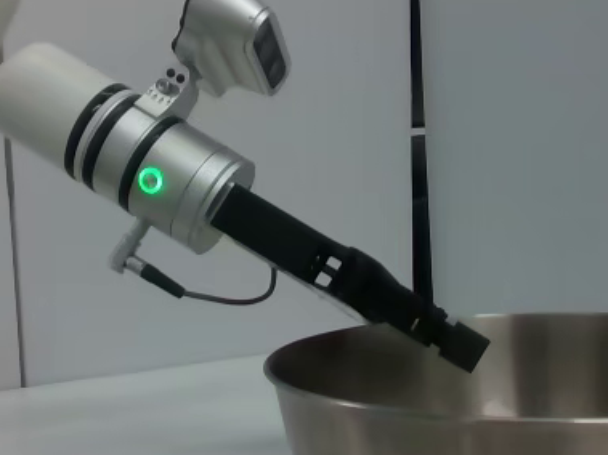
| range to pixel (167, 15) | 86 cm. |
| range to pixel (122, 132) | 50 cm. |
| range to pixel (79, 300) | 84 cm. |
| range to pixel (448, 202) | 100 cm. |
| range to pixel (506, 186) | 93 cm. |
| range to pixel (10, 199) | 81 cm. |
